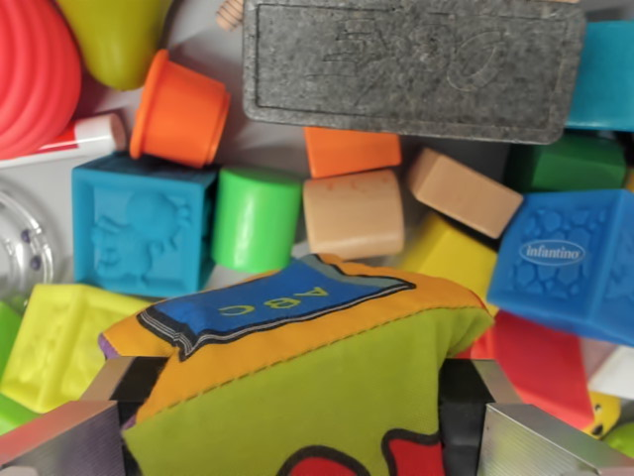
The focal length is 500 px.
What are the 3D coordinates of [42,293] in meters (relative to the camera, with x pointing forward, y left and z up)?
(0.245, 0.137, -0.026)

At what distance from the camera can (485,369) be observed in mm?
108

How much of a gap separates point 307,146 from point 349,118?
0.038 metres

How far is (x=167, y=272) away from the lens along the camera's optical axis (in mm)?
226

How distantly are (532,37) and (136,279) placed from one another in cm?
19.0

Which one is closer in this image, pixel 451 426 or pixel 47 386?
pixel 451 426

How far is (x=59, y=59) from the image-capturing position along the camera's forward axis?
20.7 centimetres

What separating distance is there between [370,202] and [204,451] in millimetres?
167

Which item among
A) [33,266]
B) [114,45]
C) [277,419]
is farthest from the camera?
[33,266]

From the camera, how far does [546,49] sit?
18.5 cm

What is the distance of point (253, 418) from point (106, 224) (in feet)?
0.530

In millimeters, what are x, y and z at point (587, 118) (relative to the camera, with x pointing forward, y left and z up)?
(216, -112, 52)

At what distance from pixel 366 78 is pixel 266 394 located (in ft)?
0.479

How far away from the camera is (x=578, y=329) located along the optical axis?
217 mm

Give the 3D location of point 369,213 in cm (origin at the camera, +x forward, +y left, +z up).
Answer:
(23.8, -2.1, 1.2)

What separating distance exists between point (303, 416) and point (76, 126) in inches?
8.24

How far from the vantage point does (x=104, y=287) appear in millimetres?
227

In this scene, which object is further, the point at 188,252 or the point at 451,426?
the point at 188,252

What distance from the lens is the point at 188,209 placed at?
0.714ft

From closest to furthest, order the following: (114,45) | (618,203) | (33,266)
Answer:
1. (618,203)
2. (114,45)
3. (33,266)

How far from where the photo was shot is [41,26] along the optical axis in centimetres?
19.8

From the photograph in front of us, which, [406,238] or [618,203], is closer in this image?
[618,203]

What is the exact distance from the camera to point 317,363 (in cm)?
9.1
